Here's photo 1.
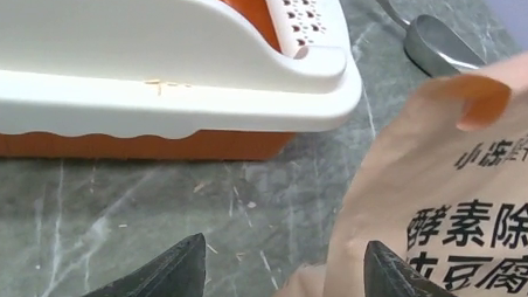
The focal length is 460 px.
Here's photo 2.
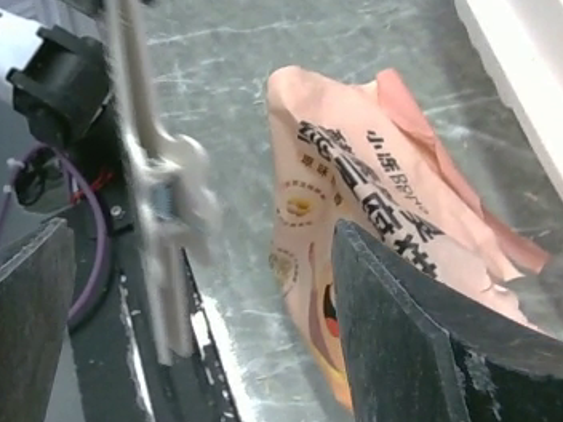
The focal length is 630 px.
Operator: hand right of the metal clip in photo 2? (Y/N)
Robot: Y
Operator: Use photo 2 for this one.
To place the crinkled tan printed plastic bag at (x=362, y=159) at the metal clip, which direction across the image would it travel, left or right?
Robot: left
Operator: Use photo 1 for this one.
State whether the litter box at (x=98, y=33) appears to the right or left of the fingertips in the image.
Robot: left
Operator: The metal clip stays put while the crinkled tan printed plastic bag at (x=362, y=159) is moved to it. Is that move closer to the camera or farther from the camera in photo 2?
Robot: closer
